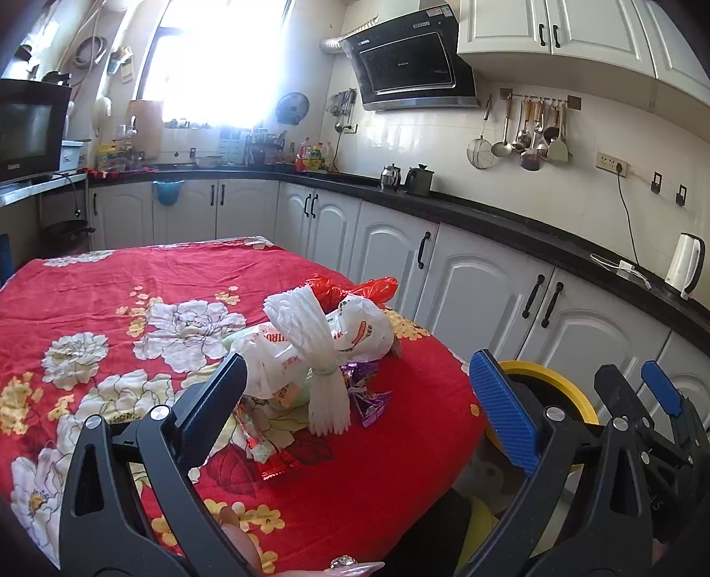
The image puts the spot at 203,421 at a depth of 6.8 cm.
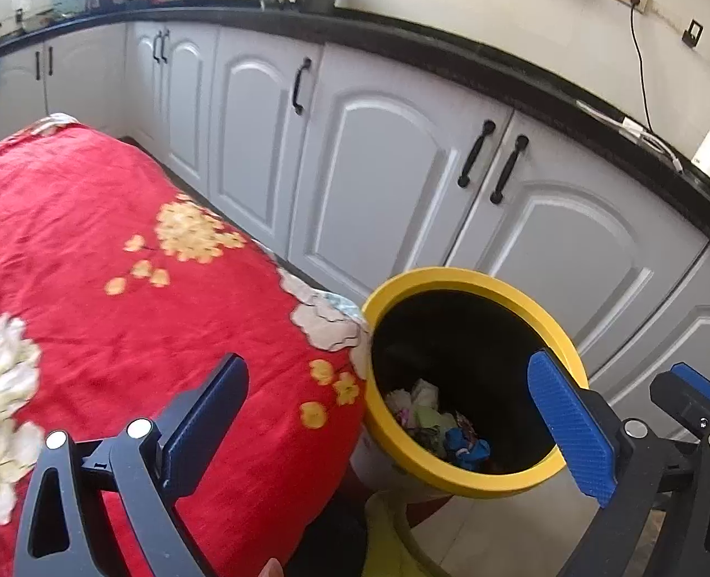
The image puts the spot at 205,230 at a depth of 27.1 cm.
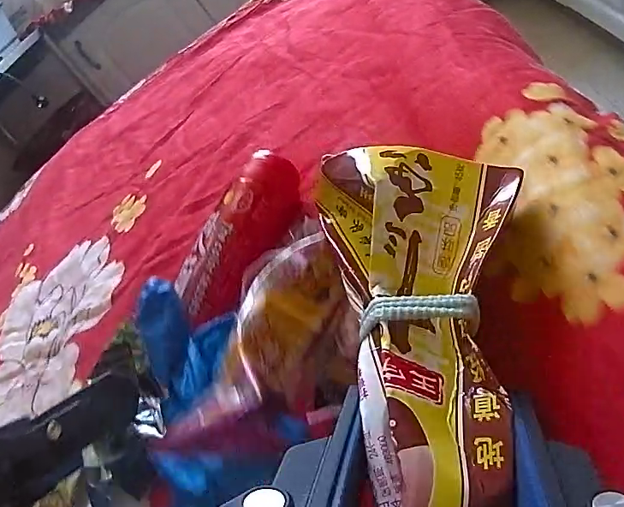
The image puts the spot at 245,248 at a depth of 20.4 cm.
